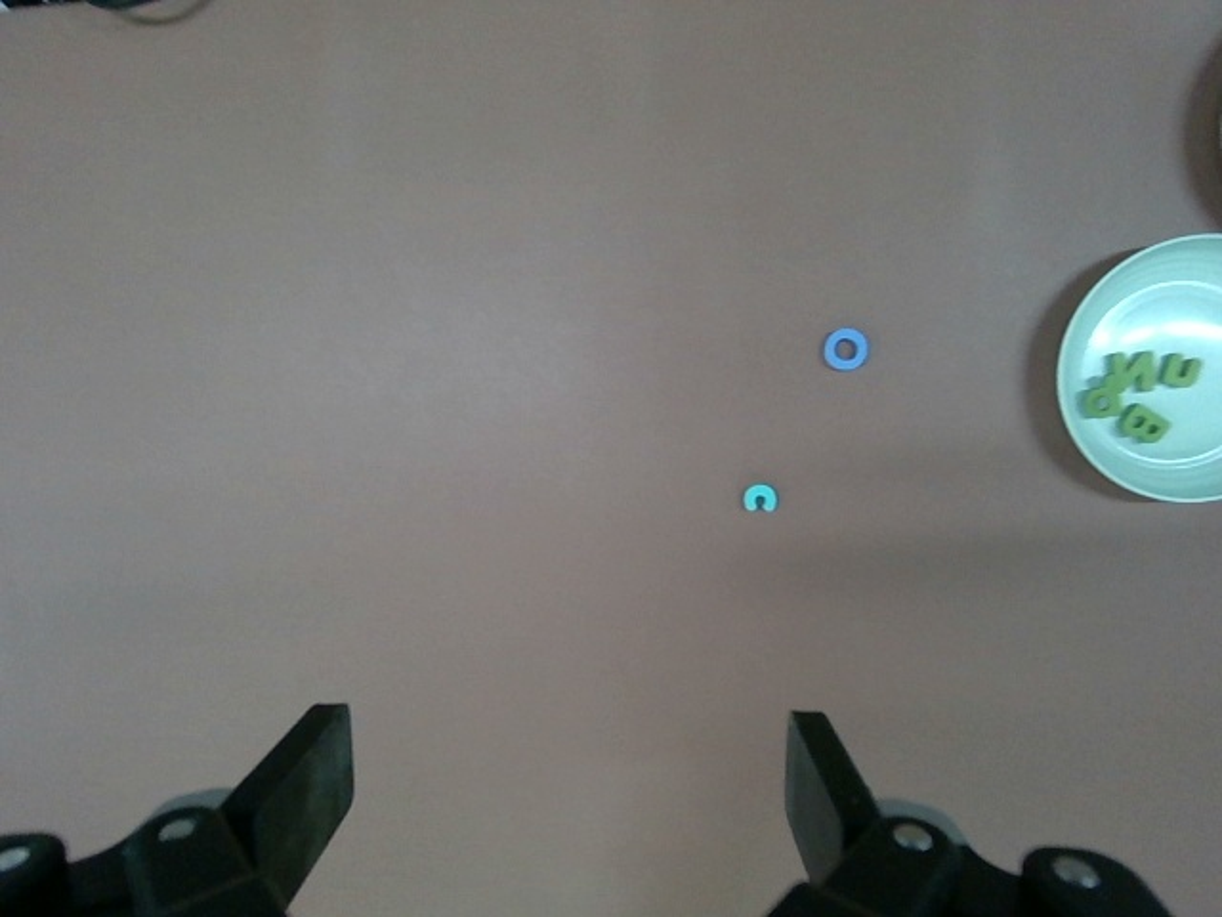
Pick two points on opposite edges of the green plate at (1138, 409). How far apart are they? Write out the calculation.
True span ≈ 18.2 cm
Edge pixels: (1139, 253), (1139, 493)
Span in pixels = 493 - 253 = 240 px
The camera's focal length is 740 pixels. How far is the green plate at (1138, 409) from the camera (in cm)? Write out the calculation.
Distance = focal length × true span / span in pixels = 740 × 18.2 / 240 = 56.1 cm
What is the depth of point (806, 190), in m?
0.584
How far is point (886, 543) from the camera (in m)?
0.606
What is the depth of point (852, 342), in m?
0.592
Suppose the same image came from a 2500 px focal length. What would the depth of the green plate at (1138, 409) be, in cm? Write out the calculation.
Distance = focal length × true span / span in pixels = 2500 × 18.2 / 240 = 189.6 cm
